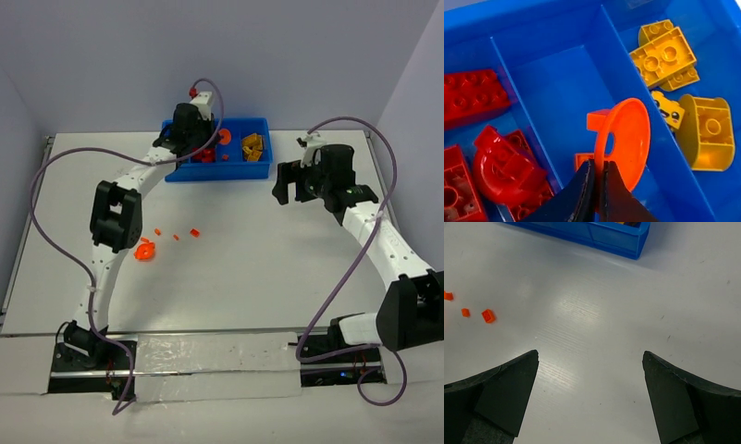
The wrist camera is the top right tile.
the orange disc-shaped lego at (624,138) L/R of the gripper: right
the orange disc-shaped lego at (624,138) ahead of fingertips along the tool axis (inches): 1.0
